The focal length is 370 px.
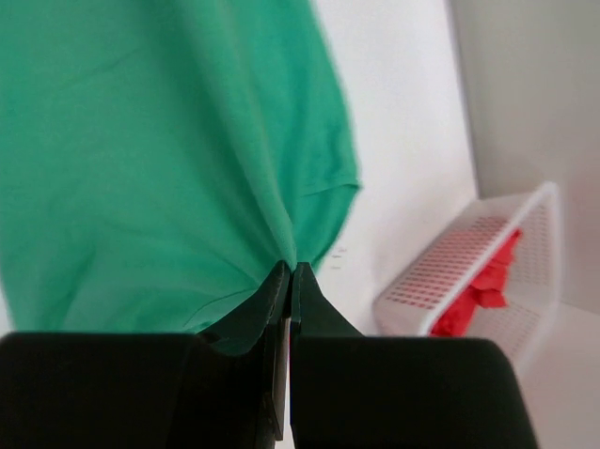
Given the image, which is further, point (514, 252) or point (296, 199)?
point (514, 252)

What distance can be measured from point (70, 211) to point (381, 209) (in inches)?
13.21

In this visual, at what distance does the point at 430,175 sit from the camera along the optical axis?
20.30 inches

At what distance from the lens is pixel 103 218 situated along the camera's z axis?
0.274 meters

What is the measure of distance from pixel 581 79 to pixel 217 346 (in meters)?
0.552

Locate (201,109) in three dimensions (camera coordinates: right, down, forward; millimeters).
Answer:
(-80, -94, 303)

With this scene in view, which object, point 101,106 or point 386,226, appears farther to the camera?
point 386,226

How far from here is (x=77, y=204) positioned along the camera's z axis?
0.265 m

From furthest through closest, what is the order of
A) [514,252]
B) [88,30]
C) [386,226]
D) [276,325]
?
[514,252], [386,226], [88,30], [276,325]

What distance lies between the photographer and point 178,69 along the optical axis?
28.8 cm

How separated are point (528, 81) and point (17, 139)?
1.853 feet

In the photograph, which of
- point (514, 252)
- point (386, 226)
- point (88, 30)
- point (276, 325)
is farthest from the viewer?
point (514, 252)

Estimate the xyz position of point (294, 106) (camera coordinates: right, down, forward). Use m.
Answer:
(-0.005, -0.113, 0.353)

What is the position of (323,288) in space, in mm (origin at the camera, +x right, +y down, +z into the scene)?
(27, 75, 432)

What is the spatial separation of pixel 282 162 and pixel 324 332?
0.961 ft

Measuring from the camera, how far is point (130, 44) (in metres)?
0.268

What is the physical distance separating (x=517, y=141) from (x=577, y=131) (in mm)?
80

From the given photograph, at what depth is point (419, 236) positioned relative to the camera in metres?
0.525

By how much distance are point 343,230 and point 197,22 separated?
25.8 cm

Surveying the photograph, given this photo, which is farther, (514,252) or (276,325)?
(514,252)

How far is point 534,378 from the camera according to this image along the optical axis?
1.817 ft

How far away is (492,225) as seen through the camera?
1.589 ft

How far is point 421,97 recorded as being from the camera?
1.553 ft
